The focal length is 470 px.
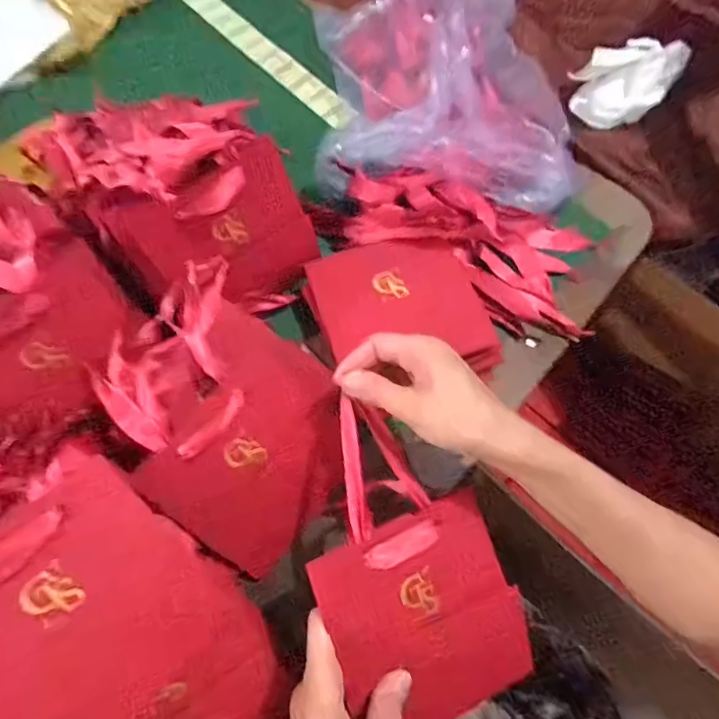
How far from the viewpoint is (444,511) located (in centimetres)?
34.3

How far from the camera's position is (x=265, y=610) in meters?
0.359

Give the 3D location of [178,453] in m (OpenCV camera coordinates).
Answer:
(-0.136, 0.070, 0.342)

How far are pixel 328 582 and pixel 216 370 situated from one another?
175 mm

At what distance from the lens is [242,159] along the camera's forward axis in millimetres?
387

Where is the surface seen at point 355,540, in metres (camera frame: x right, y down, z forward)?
(-0.004, 0.121, 0.312)

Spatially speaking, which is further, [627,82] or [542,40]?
[542,40]

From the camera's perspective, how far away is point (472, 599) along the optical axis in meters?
0.341

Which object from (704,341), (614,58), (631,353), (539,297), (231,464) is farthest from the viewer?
(631,353)

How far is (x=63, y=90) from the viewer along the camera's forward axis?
567 mm

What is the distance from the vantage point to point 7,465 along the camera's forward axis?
330 mm

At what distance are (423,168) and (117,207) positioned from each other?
0.290 meters

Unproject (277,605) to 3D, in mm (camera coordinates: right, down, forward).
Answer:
(-66, 194, 366)

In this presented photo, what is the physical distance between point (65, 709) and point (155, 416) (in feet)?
0.601

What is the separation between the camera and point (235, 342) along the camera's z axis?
380mm

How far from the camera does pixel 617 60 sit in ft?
1.817

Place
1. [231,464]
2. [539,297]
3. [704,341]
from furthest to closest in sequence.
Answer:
[704,341]
[539,297]
[231,464]

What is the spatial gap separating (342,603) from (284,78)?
57.9 centimetres

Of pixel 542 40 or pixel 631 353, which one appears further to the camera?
pixel 631 353

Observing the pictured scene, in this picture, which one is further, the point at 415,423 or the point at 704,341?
the point at 704,341

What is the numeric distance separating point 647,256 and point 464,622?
0.536 meters

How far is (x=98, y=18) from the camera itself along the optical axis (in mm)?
585

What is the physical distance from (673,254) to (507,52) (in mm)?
323
